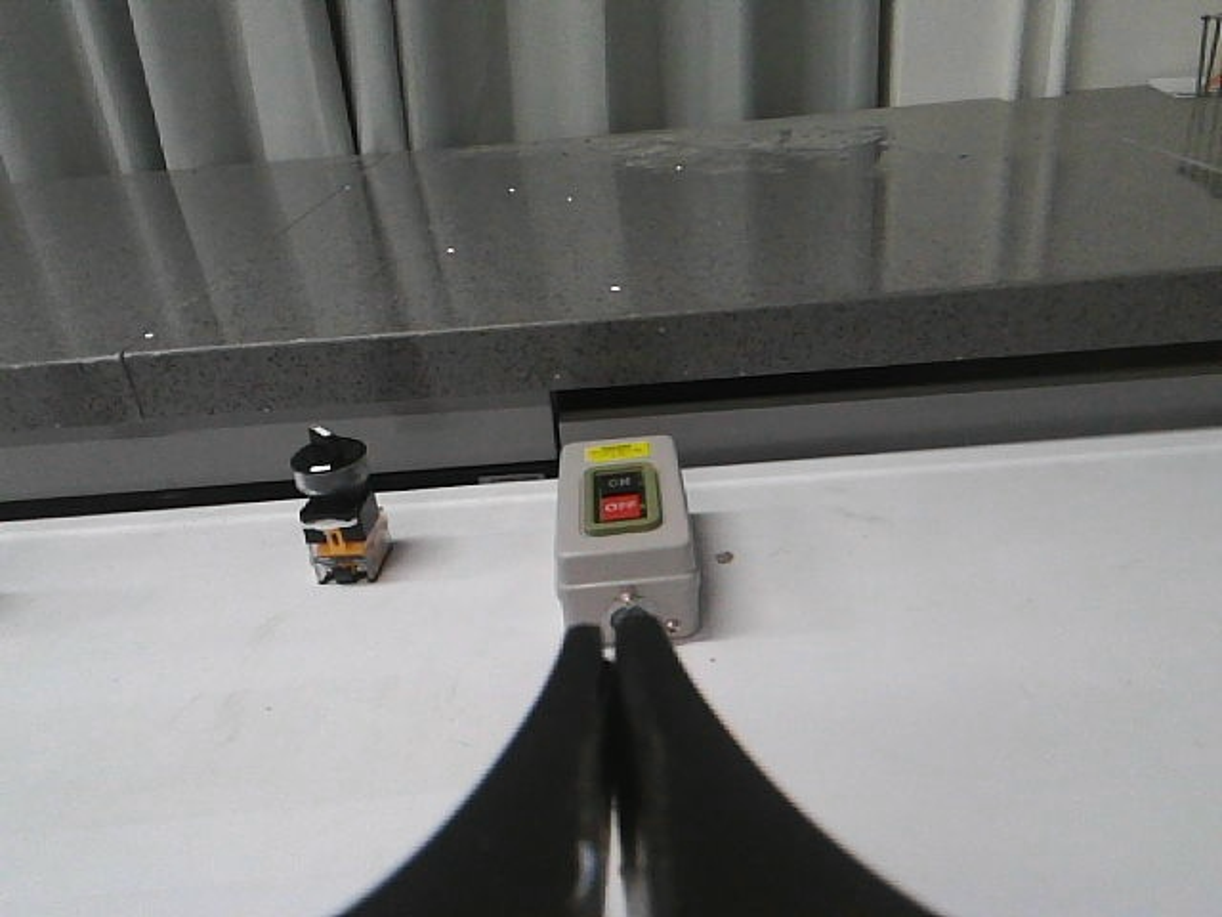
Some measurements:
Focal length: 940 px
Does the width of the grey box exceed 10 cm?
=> nope
